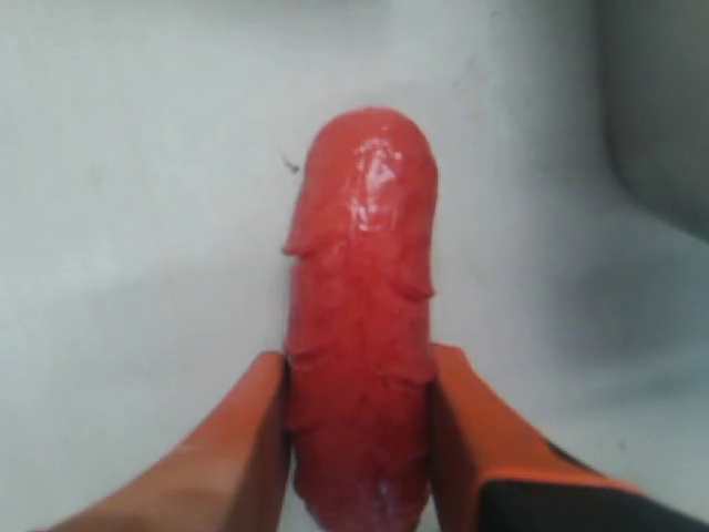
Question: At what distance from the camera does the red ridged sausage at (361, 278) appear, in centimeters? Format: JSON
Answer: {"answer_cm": 9.9}

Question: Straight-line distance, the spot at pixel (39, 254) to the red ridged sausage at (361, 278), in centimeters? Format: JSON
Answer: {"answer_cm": 7.0}

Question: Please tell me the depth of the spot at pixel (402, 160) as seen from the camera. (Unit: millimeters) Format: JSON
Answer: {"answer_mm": 102}

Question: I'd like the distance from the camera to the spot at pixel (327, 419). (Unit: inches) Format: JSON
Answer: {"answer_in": 3.4}

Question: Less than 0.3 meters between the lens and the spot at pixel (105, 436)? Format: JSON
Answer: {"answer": true}

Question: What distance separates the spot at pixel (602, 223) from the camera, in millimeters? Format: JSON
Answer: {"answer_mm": 131}

